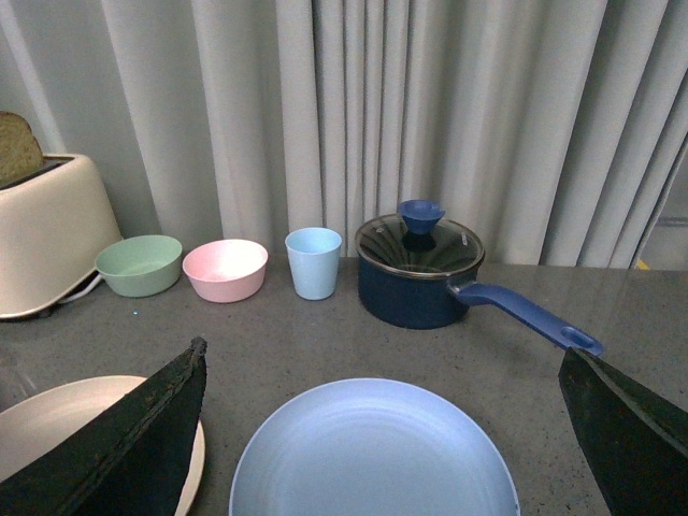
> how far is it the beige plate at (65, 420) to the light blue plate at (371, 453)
Just about 288 millimetres.
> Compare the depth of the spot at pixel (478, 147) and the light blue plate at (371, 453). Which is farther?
The spot at pixel (478, 147), I'd say.
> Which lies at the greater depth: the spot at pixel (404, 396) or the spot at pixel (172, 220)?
The spot at pixel (172, 220), by depth.
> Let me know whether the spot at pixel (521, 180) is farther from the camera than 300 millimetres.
yes
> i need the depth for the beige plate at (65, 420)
About 398 millimetres from the camera.
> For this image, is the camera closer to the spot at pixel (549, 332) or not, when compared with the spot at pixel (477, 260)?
yes
